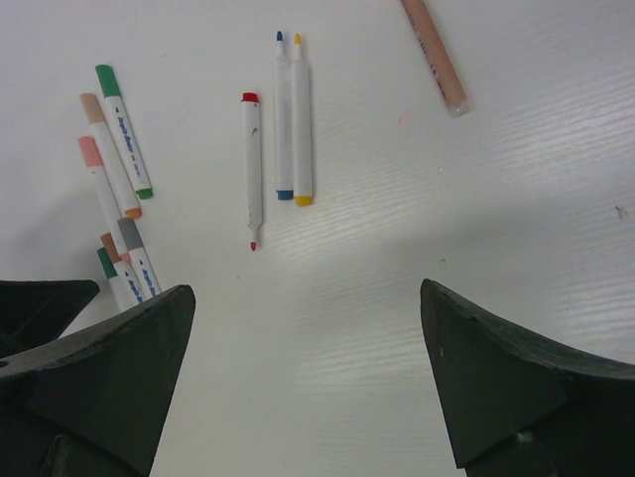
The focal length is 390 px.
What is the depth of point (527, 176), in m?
0.211
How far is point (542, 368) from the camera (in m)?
0.069
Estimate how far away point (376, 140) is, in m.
0.244
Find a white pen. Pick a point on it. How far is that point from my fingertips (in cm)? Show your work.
Where the fingertips would meet: at (305, 292), depth ~ 14.9 cm
White pen: at (250, 103), depth ~ 27.4 cm
Ahead = object depth - fingertip depth = 27.4 - 14.9 = 12.5 cm
Right of the fingertips ~ -4.3 cm
Down from the fingertips ~ -11.5 cm
Straight-line distance = sqrt(ahead**2 + right**2 + down**2) = sqrt(12.5**2 + (-4.3)**2 + (-11.5)**2) = 17.5 cm
